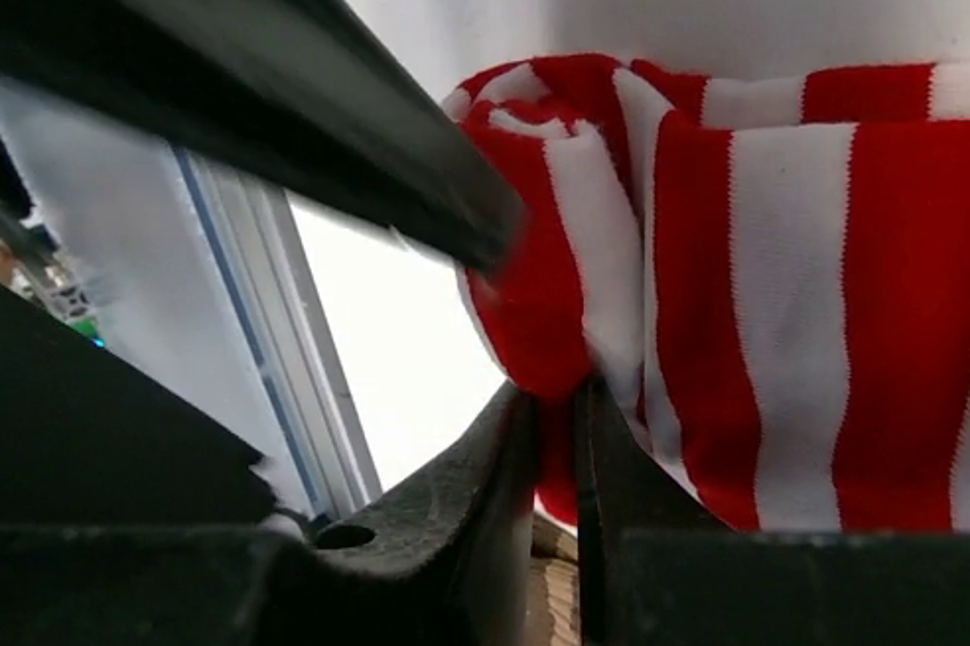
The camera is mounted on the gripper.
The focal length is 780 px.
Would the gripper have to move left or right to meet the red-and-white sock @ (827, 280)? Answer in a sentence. Relative to the gripper, the red-and-white sock @ (827, 280) is on the right.
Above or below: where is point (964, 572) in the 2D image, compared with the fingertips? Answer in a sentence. In the 2D image, point (964, 572) is below the fingertips.
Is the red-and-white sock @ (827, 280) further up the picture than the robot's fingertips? Yes.
